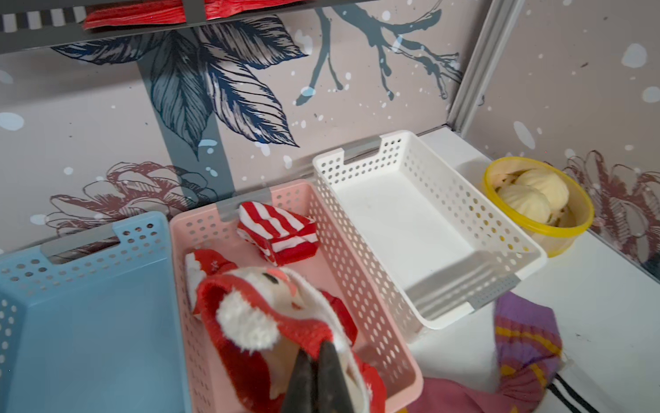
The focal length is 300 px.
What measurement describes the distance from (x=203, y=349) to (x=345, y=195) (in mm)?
321

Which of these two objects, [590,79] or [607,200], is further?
[607,200]

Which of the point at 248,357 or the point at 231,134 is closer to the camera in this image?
the point at 248,357

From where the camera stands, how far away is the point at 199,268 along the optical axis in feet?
1.221

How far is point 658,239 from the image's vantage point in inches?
21.26

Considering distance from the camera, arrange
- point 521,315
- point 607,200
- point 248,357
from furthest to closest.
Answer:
1. point 607,200
2. point 521,315
3. point 248,357

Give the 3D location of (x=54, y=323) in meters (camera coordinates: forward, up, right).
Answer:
(0.372, -0.141, -0.357)

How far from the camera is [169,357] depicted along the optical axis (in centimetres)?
36.1

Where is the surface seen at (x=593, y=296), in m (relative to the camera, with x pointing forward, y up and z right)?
(0.473, -0.122, 0.386)

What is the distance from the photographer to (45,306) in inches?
15.10

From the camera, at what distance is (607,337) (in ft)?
1.430

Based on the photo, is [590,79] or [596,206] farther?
[596,206]

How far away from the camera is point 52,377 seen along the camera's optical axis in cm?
33.7

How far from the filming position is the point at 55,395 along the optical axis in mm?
326

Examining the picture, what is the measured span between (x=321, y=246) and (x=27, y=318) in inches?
15.80

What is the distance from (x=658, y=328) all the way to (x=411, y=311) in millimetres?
373

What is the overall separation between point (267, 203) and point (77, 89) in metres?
0.274

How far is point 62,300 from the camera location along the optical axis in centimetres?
39.0

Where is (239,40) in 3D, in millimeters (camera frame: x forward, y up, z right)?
(411, 225, -132)

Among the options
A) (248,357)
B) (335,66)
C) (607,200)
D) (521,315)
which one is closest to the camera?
(248,357)

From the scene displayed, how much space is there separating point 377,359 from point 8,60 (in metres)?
0.524

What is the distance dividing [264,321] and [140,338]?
374mm

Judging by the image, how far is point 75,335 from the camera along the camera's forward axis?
365 mm
